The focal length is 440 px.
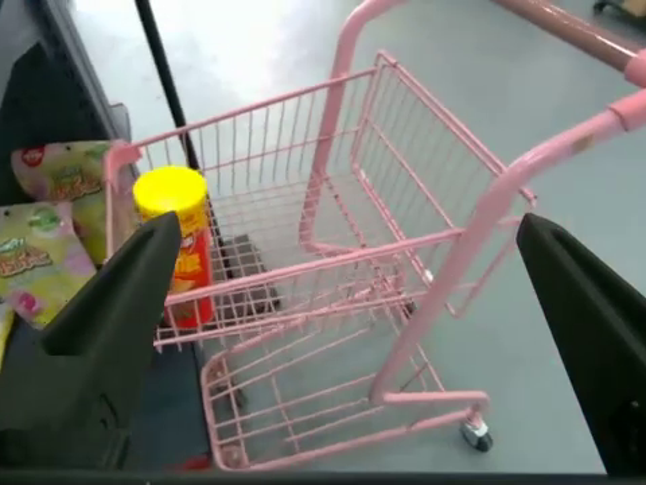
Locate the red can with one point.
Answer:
[187,244]

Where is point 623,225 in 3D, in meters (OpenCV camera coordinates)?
(1.081, -0.060, 1.611)

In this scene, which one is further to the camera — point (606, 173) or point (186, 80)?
point (186, 80)

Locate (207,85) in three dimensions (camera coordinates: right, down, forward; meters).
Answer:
(-0.580, -0.787, 2.213)

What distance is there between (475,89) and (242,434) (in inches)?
77.71

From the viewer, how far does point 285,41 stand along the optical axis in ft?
8.26

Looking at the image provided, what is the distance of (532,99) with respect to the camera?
2191 millimetres

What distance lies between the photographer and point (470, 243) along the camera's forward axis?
0.48 meters

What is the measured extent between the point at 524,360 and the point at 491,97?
4.697 ft

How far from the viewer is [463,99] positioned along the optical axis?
2.19 m

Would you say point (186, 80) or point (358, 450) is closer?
point (358, 450)

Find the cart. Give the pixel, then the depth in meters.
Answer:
(642,74), 0.451 meters

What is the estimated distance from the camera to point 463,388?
1208 mm

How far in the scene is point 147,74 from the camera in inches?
90.24

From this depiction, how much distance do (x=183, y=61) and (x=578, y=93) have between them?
2.03 meters

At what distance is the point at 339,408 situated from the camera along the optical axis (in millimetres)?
1127

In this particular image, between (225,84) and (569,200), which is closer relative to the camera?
(569,200)

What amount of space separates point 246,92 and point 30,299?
5.752 ft

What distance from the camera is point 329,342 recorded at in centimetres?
123.8
